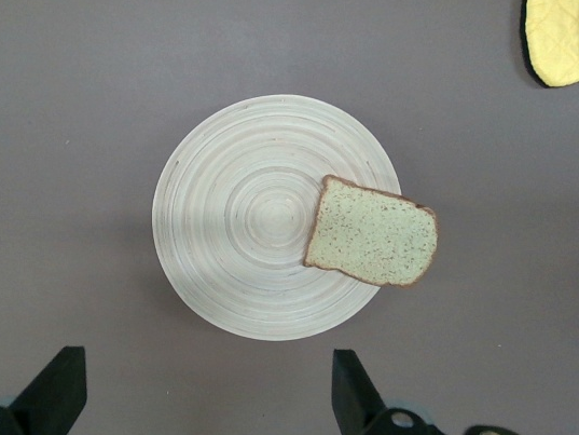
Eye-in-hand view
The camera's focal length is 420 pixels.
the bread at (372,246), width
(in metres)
0.140 m
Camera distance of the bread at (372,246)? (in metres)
0.493 m
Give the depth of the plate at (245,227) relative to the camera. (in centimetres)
52.6 cm
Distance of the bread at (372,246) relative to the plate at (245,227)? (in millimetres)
155 mm
